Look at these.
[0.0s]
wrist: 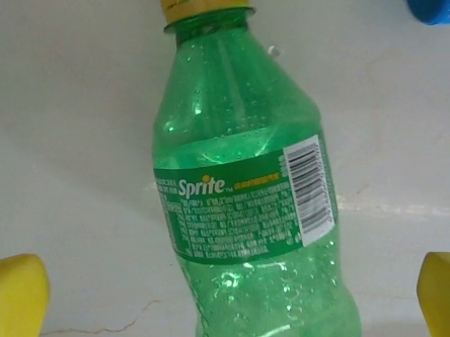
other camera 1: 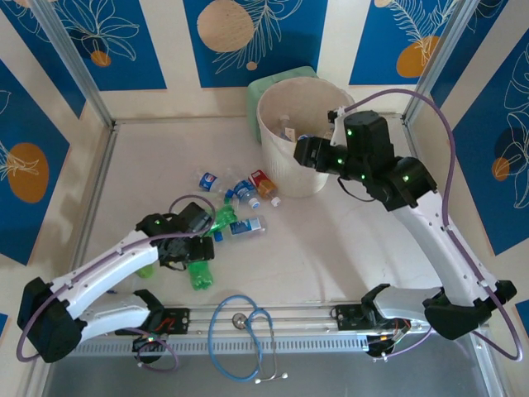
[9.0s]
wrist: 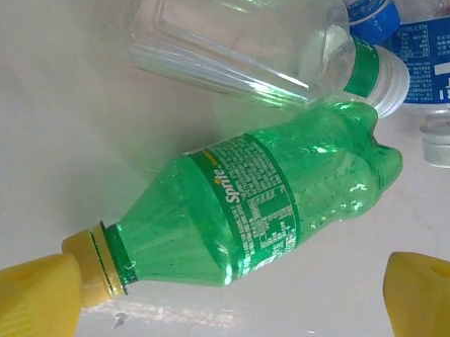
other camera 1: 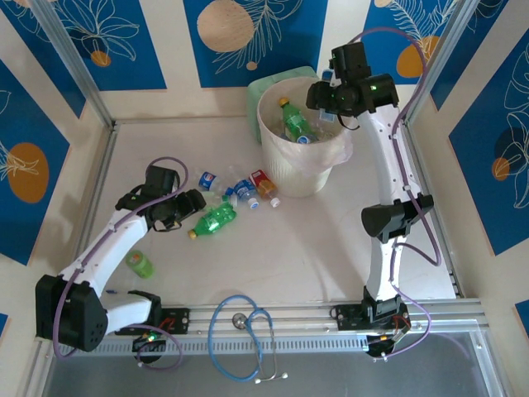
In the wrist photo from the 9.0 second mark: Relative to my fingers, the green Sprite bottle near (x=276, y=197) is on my right.
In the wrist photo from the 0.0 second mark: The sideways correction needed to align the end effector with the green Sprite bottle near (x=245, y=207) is 0.4 cm to the right.
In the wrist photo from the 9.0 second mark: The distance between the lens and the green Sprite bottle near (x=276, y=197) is 16.3 cm.
